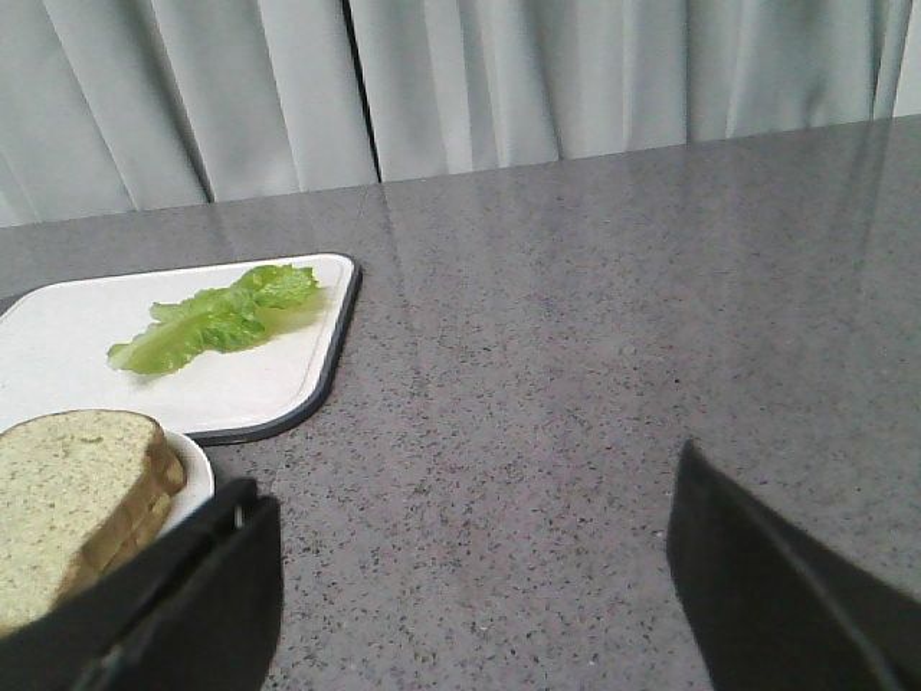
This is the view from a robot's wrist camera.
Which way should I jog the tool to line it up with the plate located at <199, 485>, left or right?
Left
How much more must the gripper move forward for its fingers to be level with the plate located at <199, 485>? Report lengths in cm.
22.6cm
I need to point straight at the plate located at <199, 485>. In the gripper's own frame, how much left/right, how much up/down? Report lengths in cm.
14.1cm to the left; 14.0cm down
